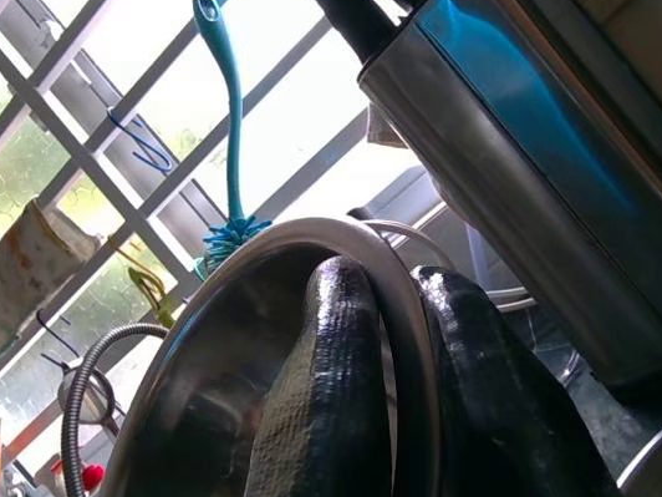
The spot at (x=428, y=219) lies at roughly 20 in from the camera.
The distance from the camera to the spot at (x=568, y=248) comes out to 10 in.
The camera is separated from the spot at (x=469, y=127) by 10 in.
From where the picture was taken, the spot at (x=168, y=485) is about 6 in away.
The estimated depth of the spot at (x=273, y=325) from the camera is 7 in.
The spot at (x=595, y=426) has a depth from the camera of 11 in.
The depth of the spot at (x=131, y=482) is 6 in.
